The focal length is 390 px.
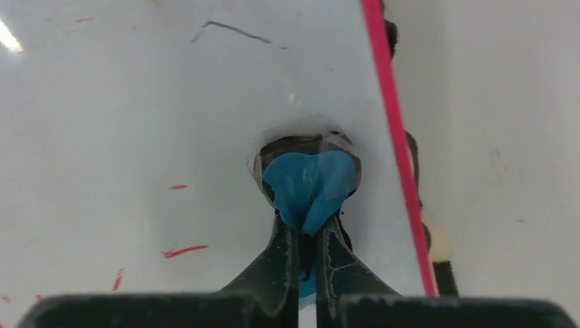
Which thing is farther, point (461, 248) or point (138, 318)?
point (461, 248)

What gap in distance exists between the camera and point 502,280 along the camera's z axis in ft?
0.898

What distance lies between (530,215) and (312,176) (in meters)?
0.243

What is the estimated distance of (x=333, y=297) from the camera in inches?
2.84

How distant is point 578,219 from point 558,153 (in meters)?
0.053

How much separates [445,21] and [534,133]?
12.1 centimetres

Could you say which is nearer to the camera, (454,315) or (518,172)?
(454,315)

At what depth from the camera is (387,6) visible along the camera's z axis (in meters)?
0.337

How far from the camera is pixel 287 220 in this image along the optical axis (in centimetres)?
12.3

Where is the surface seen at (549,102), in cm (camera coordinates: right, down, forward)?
(21.4, -5.1, 30.5)

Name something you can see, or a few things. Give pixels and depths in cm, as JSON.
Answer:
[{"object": "blue eraser cloth", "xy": [307, 185], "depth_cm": 12.2}]

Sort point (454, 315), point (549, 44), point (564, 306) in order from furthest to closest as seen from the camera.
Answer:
point (549, 44), point (564, 306), point (454, 315)

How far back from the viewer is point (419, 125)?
308mm

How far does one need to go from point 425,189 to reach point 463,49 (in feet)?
0.417

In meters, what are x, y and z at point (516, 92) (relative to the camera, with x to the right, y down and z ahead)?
(0.188, -0.059, 0.309)

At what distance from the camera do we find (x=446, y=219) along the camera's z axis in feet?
0.944

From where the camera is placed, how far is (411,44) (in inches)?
12.86

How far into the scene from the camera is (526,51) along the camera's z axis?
31.8 cm
